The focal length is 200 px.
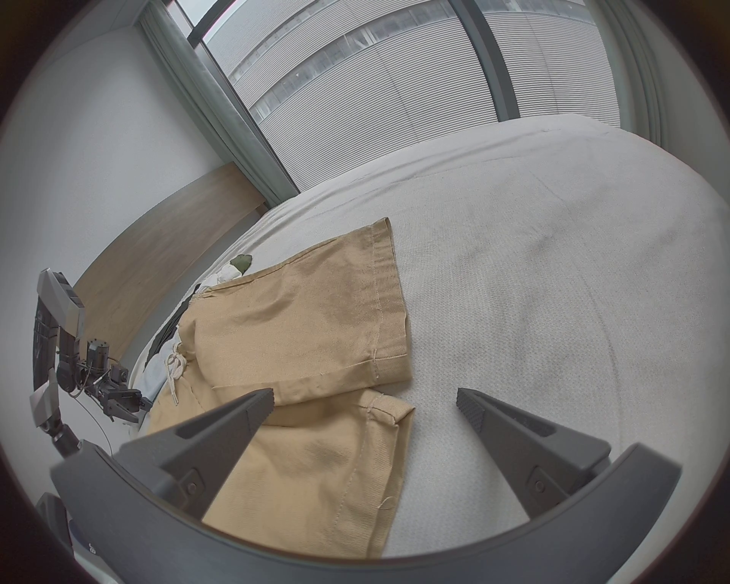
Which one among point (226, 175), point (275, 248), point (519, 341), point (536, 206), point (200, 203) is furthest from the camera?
point (226, 175)

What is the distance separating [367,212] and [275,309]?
24.0 centimetres

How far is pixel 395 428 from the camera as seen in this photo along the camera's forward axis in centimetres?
8.9

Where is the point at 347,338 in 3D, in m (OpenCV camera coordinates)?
(-0.013, 0.036, 0.149)

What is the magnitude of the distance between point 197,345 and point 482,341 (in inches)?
10.04

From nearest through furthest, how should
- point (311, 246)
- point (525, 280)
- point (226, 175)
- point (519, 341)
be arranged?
point (519, 341), point (525, 280), point (311, 246), point (226, 175)

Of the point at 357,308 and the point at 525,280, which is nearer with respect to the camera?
the point at 525,280

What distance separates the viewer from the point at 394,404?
0.100m

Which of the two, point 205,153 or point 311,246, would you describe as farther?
point 205,153

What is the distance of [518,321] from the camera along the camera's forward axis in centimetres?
10.2

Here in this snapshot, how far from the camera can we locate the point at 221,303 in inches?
14.03

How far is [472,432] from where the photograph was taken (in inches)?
2.99

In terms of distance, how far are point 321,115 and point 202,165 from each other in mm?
864

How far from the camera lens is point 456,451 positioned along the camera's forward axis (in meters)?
0.073

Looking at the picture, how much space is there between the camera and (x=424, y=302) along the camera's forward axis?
14.9cm

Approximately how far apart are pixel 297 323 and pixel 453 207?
0.235 metres

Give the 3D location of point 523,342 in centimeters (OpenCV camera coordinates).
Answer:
(9.1, 2.9, 9.2)

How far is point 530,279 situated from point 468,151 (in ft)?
1.452

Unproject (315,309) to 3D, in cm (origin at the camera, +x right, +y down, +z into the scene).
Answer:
(-5.2, 1.8, 20.4)

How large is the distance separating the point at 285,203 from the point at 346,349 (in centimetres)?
128.7

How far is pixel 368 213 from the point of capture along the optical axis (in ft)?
1.130

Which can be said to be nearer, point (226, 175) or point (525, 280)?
point (525, 280)

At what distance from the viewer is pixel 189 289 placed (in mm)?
775
